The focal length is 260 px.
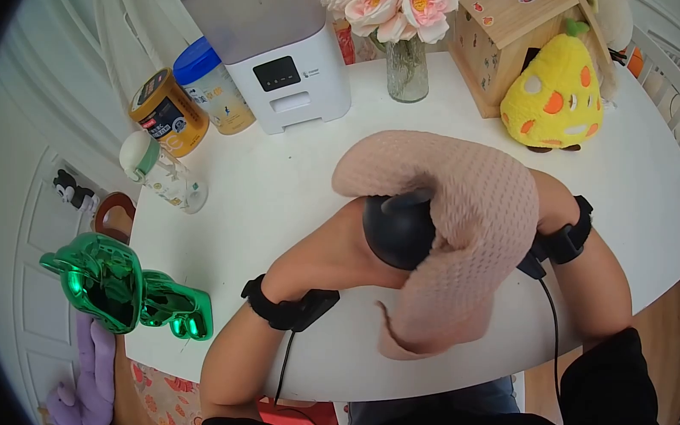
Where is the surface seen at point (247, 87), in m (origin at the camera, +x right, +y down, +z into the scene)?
(-0.151, -0.192, 0.364)

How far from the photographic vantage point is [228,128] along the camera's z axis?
0.48 metres

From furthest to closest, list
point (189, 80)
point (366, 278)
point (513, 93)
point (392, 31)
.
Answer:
point (189, 80) → point (513, 93) → point (392, 31) → point (366, 278)

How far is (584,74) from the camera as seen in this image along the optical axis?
195mm

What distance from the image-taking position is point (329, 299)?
11.22 inches

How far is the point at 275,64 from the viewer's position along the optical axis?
12.87 inches

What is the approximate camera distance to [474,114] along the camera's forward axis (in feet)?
1.26

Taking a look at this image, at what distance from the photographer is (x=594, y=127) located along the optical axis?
0.25 m

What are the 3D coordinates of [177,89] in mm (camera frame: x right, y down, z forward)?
(-342, -241, 420)

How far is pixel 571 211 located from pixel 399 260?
0.487 feet

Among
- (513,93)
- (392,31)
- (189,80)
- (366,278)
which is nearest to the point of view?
(366,278)

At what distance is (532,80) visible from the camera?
10.03 inches

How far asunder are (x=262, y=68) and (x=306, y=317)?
0.34 m

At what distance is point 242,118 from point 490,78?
0.45 m

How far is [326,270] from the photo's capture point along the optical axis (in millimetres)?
218

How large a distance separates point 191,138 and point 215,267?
0.30m

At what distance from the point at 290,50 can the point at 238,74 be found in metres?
0.09

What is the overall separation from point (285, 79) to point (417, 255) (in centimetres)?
31.6

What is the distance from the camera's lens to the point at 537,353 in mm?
233

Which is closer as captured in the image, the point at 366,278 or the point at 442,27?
the point at 366,278

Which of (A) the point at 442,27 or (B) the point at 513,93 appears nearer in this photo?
(A) the point at 442,27

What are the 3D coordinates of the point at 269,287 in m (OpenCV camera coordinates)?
(-0.066, 0.069, 0.230)
